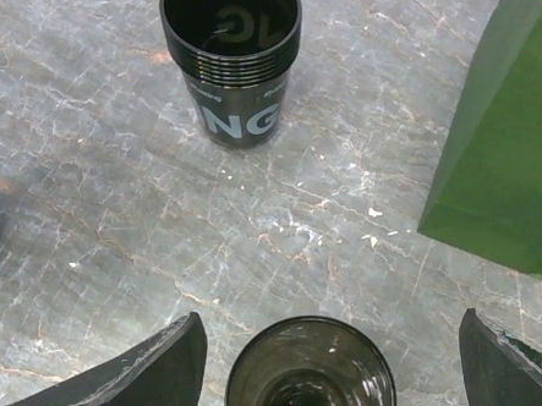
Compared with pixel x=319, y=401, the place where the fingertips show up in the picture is higher.
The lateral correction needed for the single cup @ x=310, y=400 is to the left.
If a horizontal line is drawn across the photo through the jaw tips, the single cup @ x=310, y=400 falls below it.
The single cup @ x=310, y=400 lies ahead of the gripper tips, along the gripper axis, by 8 centimetres.
